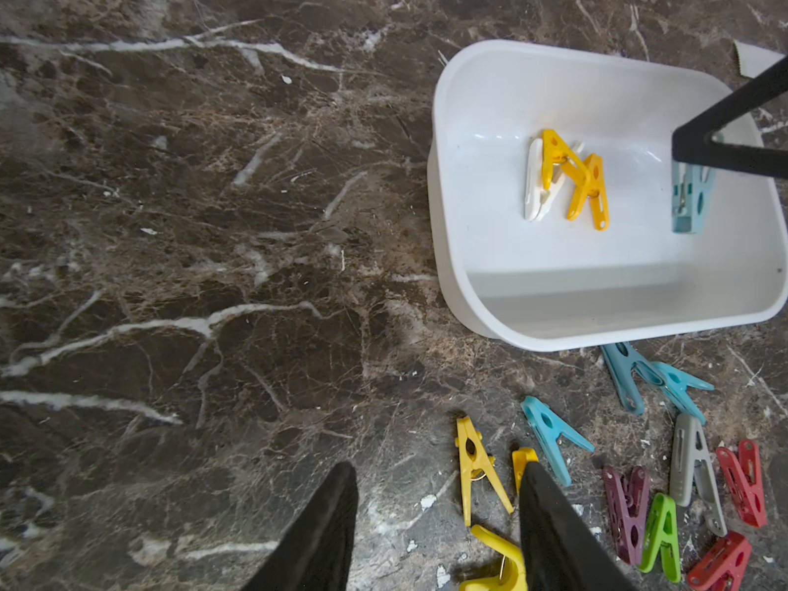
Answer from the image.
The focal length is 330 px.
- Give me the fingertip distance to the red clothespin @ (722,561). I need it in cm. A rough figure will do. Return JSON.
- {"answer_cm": 27}
